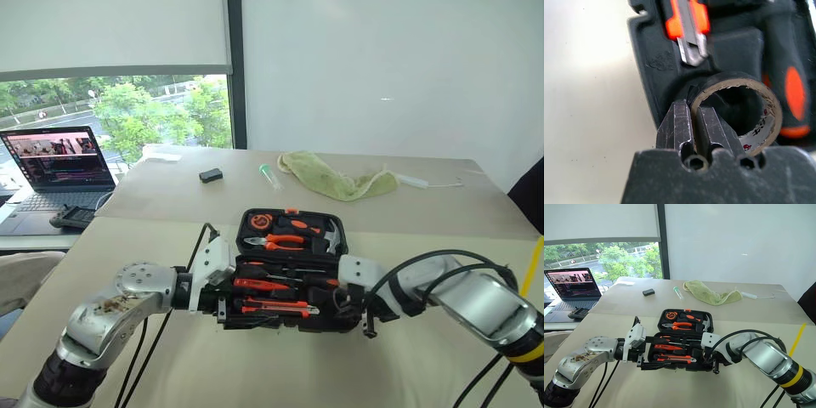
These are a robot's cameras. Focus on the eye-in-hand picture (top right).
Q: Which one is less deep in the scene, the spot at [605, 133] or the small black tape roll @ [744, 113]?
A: The small black tape roll @ [744, 113] is closest.
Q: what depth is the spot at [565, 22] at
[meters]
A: That's 0.142 meters.
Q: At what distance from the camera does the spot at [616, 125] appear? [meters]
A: 0.135 meters or so.
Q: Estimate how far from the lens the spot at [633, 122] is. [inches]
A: Roughly 5.2 inches from the viewpoint.
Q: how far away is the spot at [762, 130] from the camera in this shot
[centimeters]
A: Around 10.0 centimeters.
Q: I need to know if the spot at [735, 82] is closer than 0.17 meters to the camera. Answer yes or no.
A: yes
